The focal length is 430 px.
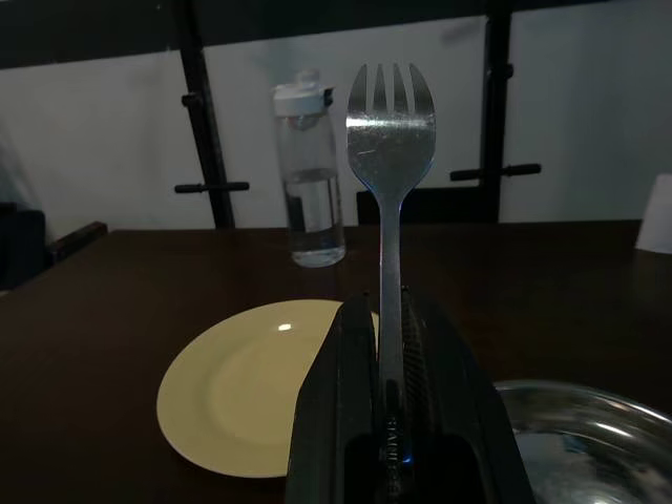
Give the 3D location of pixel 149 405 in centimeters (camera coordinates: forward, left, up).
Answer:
(35.0, 15.2, -12.7)

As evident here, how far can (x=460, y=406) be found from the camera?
0.222ft

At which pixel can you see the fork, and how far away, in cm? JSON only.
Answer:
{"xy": [392, 135], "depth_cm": 12.2}

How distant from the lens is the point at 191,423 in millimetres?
318

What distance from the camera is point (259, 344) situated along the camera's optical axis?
40.2 centimetres

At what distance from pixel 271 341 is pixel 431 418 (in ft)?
1.14

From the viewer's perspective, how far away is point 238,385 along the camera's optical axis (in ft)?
1.17

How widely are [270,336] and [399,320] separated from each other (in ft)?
1.11

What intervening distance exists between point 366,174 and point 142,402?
323 mm

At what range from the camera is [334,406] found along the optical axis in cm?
6.9

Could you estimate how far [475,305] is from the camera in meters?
0.43

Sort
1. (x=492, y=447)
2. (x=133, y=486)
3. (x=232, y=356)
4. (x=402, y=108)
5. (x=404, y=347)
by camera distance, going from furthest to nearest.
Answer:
(x=232, y=356), (x=133, y=486), (x=402, y=108), (x=404, y=347), (x=492, y=447)

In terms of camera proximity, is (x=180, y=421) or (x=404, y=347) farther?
(x=180, y=421)

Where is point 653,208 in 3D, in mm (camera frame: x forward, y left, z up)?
(500, -375, 50)

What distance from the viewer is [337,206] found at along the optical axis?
1.735ft

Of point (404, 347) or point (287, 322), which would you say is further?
point (287, 322)

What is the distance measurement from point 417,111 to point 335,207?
0.40 metres

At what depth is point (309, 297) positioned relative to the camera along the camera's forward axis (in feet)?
1.59
